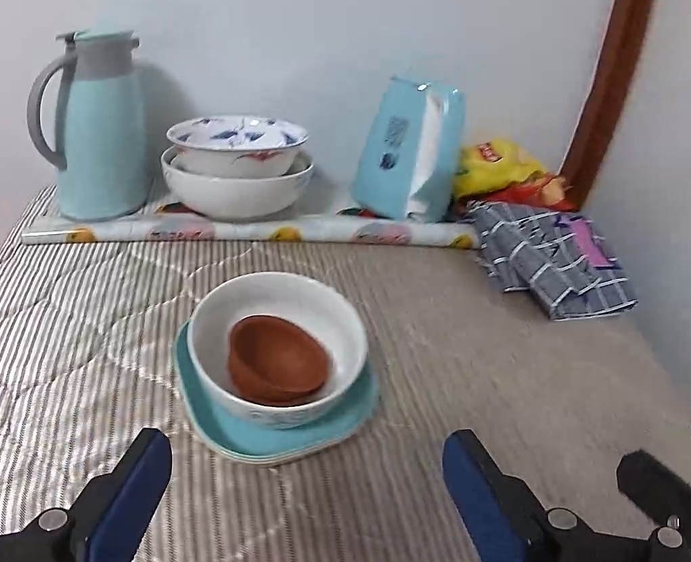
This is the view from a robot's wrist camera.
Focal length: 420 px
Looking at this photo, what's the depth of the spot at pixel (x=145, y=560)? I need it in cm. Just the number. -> 19.6
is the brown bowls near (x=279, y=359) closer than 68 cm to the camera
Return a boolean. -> true
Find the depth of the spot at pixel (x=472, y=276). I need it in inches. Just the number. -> 21.1
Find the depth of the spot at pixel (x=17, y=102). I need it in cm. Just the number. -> 43.6
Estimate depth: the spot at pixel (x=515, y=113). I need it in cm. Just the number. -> 69.6
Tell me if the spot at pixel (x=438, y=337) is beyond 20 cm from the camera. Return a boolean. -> true
